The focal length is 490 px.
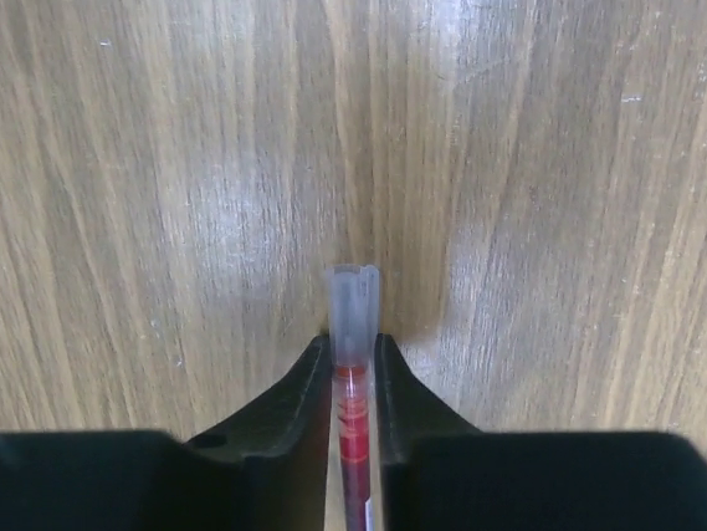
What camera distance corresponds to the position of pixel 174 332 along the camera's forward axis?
15.3 cm

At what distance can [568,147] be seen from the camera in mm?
128

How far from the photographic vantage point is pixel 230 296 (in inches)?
5.82

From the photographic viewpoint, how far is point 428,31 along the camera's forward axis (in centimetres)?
12.0

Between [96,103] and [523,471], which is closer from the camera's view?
[523,471]

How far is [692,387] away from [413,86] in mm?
131

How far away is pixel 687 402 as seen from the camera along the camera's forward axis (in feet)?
0.51

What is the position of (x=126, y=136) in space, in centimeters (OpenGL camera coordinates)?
(-6.0, 3.4, -13.2)

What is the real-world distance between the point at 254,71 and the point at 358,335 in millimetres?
78

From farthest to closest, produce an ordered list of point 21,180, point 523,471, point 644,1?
point 21,180
point 644,1
point 523,471

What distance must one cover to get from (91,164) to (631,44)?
14.4cm

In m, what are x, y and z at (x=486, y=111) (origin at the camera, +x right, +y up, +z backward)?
(0.034, 0.040, -0.125)

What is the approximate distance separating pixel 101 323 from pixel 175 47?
0.09 m

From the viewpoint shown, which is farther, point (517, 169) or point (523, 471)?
point (517, 169)

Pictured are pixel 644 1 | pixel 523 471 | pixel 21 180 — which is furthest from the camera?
pixel 21 180

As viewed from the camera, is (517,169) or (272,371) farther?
(272,371)

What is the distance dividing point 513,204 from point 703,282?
64mm

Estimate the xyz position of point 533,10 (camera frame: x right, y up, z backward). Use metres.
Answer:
(0.043, 0.061, -0.117)

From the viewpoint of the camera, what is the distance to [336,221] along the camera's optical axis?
13.8 centimetres

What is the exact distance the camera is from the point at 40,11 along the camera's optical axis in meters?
0.12

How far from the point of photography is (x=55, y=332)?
15.5cm

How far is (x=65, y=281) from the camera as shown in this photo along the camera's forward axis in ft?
0.49

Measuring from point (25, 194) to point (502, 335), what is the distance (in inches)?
5.67
